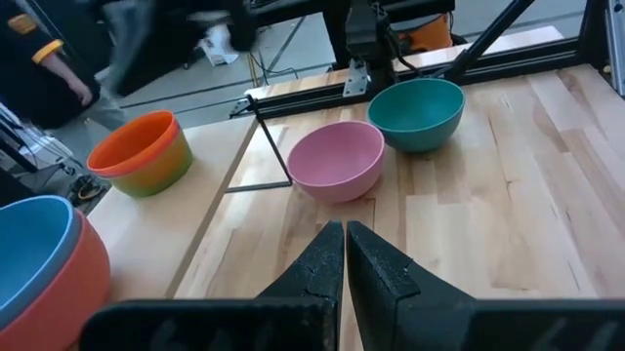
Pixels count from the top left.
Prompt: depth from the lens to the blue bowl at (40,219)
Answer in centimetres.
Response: Roughly 29.4 centimetres.

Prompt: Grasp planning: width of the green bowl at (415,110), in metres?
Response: Roughly 0.144 metres.

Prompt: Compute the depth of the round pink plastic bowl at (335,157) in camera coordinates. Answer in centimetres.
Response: Roughly 53.3 centimetres.

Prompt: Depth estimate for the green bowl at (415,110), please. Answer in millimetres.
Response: Roughly 562 millimetres.

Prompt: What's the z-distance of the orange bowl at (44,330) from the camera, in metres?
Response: Roughly 0.216 metres.

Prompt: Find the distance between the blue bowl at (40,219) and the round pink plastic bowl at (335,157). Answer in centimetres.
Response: Roughly 38.5 centimetres.

